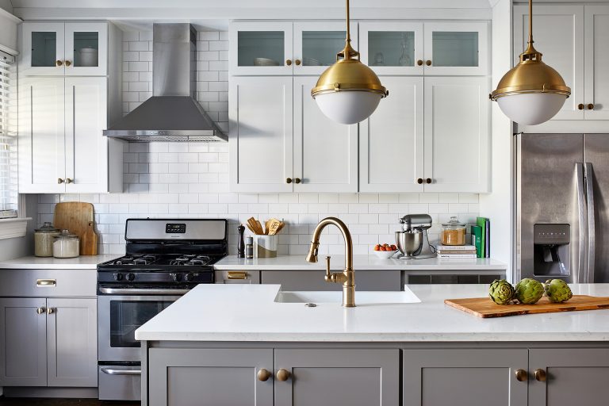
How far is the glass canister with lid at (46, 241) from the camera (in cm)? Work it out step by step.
Opposite edges: (46, 222), (46, 257)
True size: about 28.1 cm
Apparent size = 257 - 222 = 35 px
Focal length: about 570 px
Depth = focal length * true size / apparent size = 570 * 28.1 / 35 = 457.6 cm
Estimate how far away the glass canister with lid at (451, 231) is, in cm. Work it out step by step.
Opposite edges: (453, 216), (453, 245)
True size: about 23.5 cm
Apparent size = 245 - 216 = 29 px
Depth = focal length * true size / apparent size = 570 * 23.5 / 29 = 461.9 cm
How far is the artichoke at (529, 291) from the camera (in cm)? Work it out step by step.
Opposite edges: (515, 290), (544, 290)
True size: about 12.7 cm
Apparent size = 544 - 515 = 29 px
Depth = focal length * true size / apparent size = 570 * 12.7 / 29 = 249.6 cm
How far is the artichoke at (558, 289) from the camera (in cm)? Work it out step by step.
Opposite edges: (544, 291), (572, 291)
True size: about 12.3 cm
Apparent size = 572 - 544 = 28 px
Depth = focal length * true size / apparent size = 570 * 12.3 / 28 = 250.4 cm
